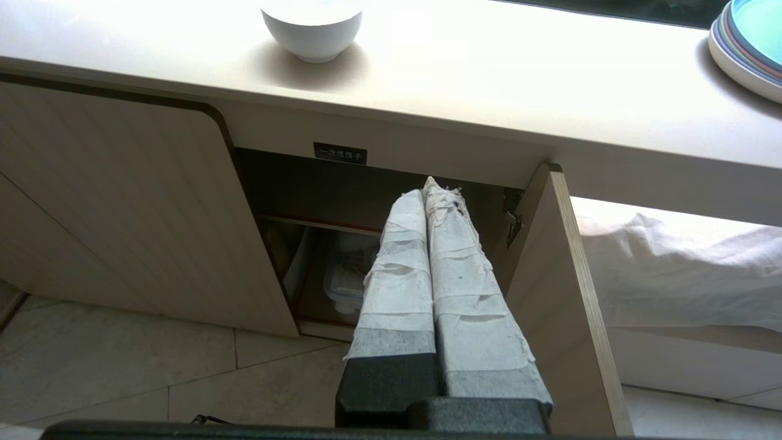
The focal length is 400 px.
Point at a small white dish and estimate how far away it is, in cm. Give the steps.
Position in the image: (312, 28)
Edge pixels: (269, 31), (358, 31)
Size in the image = 358 - 269 = 89 px
Actual size ≈ 9.1 cm
Depth = focal length × actual size / size in the image = 400 × 9.1 / 89 = 40.9 cm
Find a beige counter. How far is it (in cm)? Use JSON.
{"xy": [464, 74], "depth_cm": 45.5}
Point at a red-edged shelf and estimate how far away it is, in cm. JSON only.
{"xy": [317, 224], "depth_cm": 84.2}
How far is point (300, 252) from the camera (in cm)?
105.3
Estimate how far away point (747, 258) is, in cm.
74.6
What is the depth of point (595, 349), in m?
0.33
